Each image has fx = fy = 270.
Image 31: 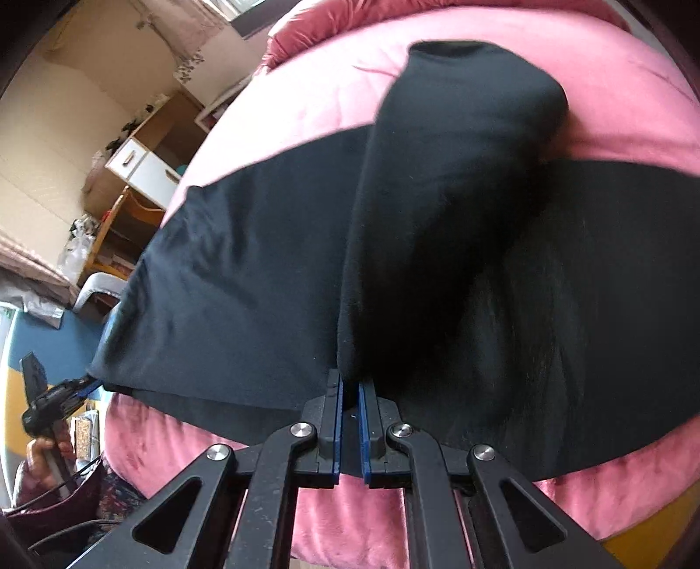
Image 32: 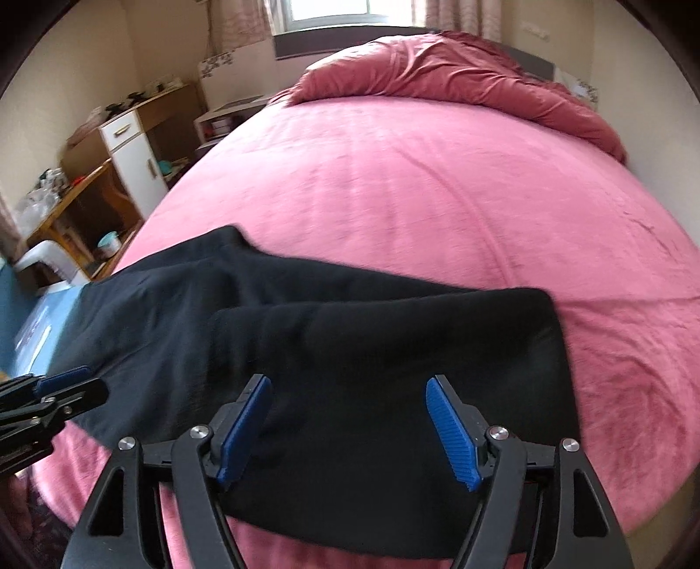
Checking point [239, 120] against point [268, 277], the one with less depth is point [268, 277].
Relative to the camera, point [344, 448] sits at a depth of 13 cm.
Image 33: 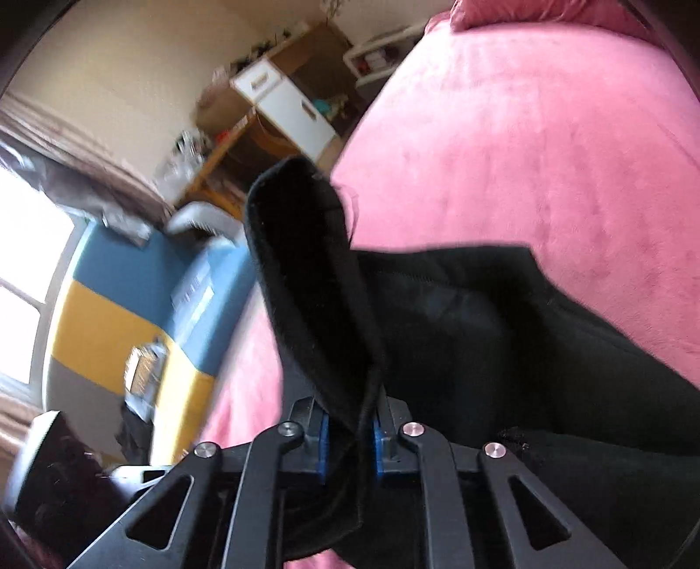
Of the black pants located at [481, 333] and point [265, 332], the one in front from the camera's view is the black pants located at [481, 333].
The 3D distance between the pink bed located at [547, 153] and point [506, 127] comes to 6 cm.
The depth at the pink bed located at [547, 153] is 16 cm.
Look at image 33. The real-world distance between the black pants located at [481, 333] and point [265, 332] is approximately 23 cm.
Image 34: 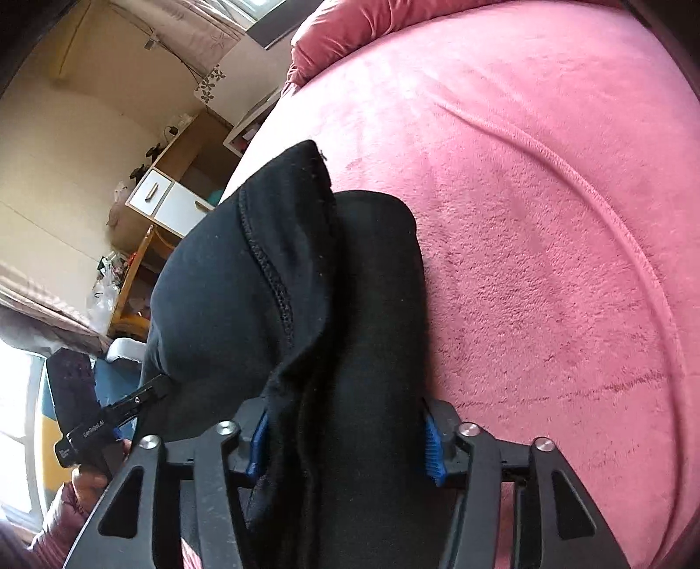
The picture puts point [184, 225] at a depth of 116 cm.
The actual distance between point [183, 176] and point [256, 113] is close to 79 cm.
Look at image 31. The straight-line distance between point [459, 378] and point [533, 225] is 9 cm.
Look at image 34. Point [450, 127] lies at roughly 16 cm from the camera.
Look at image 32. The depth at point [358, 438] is 14 cm.
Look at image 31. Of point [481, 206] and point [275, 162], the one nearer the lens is point [481, 206].
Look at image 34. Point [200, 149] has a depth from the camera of 148 cm.
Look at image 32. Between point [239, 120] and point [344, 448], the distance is 183 cm.
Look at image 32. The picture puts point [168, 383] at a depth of 17 cm.
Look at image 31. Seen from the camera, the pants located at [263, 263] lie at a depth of 17 cm.
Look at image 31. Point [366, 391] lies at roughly 10 cm from the camera.
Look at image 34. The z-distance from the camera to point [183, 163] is 133 cm.
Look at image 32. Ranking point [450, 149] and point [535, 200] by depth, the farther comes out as point [450, 149].
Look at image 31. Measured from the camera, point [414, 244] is 10 cm away.
